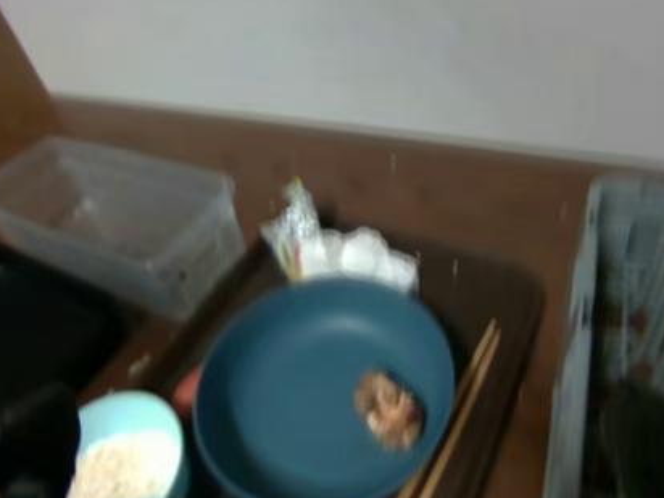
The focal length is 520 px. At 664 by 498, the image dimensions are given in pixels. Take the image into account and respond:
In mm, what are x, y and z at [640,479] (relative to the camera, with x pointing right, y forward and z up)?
(49, 83, -37)

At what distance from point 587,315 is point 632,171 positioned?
0.311 m

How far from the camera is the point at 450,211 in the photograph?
22.96 inches

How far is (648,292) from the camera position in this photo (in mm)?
444

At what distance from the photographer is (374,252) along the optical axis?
528mm

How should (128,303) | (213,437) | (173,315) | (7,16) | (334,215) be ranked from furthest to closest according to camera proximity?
(7,16)
(334,215)
(128,303)
(173,315)
(213,437)

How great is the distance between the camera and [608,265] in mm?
464

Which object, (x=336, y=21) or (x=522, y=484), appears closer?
(x=522, y=484)

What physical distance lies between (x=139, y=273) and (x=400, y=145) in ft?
1.229

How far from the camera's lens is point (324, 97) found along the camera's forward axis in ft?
2.356

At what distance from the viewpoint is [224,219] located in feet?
1.735

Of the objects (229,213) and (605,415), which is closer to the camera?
(605,415)

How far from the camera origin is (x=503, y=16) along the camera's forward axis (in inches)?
21.11

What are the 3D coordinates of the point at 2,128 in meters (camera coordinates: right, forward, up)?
(-0.600, 0.949, 0.221)

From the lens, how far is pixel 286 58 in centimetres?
70.2

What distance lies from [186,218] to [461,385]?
0.373 m

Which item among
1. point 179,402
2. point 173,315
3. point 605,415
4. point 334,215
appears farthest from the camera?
point 334,215

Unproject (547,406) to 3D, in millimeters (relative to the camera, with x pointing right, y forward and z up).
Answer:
(168, 407, -123)

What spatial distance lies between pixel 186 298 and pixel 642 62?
50.9 centimetres

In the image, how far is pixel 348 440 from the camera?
41.4 cm

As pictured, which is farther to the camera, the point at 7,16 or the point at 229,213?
the point at 7,16

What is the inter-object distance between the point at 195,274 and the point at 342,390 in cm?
18.5

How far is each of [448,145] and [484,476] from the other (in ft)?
1.371
